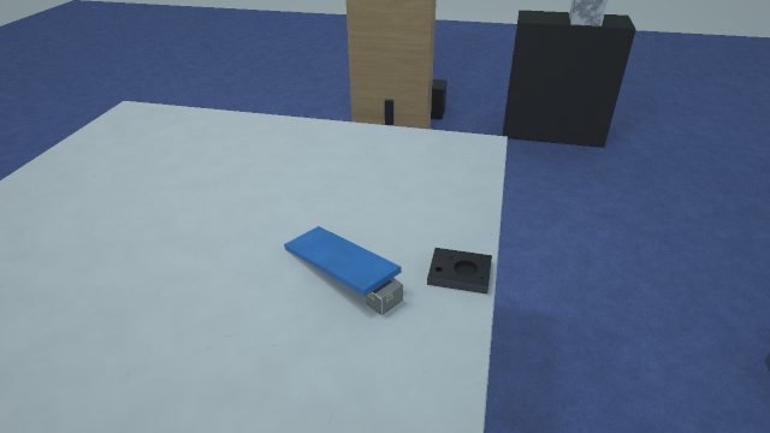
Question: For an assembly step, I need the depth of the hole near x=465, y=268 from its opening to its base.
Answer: about 1.1 centimeters

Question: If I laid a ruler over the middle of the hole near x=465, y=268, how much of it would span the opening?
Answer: about 4.4 centimeters

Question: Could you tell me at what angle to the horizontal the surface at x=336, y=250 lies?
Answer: about 10 deg

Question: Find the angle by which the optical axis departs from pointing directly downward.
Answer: about 54 deg

